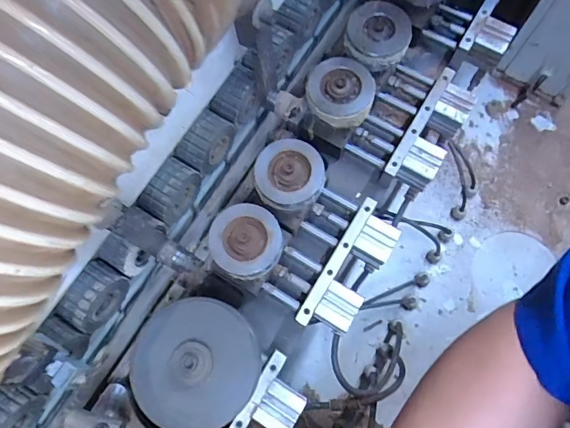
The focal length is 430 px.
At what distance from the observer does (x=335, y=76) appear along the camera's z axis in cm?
49.1

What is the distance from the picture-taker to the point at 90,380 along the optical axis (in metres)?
0.462

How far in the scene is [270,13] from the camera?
0.349 metres

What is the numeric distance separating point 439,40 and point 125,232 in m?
0.511

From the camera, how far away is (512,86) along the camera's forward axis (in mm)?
770

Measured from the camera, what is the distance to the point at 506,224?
0.692 m

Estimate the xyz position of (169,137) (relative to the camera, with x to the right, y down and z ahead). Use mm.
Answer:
(-98, -65, 365)

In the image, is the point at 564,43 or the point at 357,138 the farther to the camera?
the point at 564,43

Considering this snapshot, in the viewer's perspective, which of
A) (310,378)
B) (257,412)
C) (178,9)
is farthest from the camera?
(310,378)

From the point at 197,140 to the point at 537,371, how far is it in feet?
1.112

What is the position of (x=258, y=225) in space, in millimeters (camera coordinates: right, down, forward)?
(-27, 12, 444)

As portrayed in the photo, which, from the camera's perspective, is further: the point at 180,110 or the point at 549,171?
the point at 549,171

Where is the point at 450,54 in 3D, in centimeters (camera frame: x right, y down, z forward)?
(22.6, -21.8, 58.8)

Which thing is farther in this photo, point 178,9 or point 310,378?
point 310,378

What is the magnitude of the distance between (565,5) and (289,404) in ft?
2.115

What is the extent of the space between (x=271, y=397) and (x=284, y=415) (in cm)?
2.2

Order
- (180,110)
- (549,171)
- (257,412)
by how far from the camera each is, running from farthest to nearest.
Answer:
(549,171) > (257,412) > (180,110)

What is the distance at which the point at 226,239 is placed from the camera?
1.460 feet

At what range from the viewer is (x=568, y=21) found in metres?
0.627

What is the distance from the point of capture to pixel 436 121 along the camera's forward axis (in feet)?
1.846

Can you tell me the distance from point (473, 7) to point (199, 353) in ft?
2.214

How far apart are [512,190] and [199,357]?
575mm

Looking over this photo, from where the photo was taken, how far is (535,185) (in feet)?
2.343
